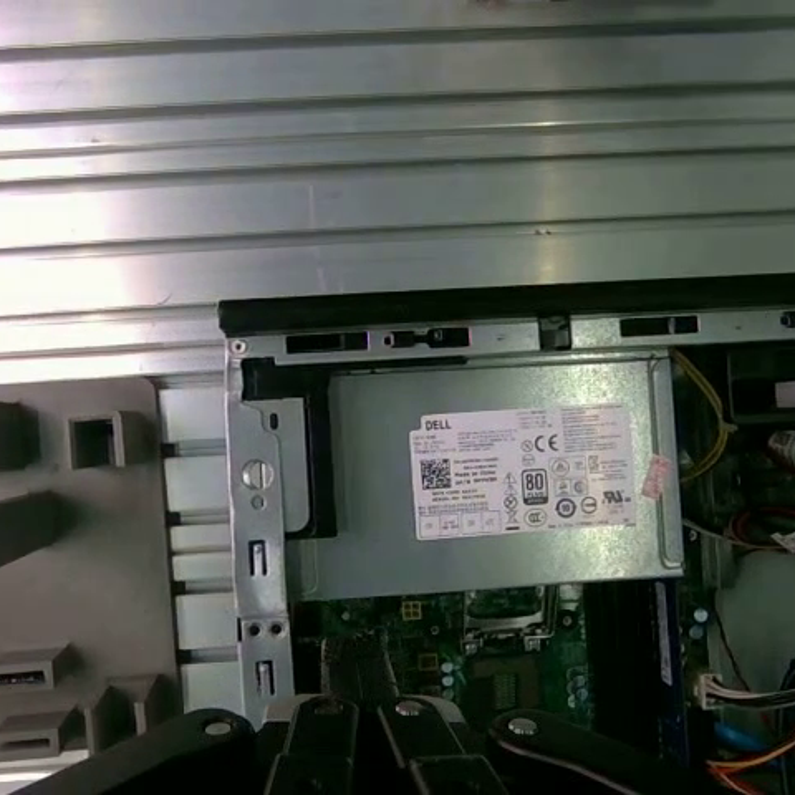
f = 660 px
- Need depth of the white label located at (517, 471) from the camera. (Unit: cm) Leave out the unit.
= 22.6
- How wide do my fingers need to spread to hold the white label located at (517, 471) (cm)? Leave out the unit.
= 4.2
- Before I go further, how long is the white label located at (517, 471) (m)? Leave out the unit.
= 0.077
